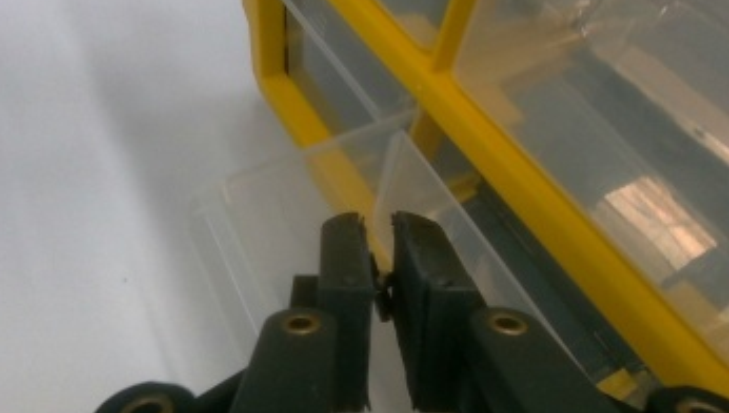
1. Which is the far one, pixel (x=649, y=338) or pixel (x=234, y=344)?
Pixel (x=234, y=344)
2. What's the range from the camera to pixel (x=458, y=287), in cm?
Roughly 7.4 centimeters
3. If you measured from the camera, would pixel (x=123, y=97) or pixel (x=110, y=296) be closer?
Pixel (x=110, y=296)
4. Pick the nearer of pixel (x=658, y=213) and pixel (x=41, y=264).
Pixel (x=658, y=213)
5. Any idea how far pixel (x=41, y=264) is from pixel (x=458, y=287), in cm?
Roughly 23.3 centimeters
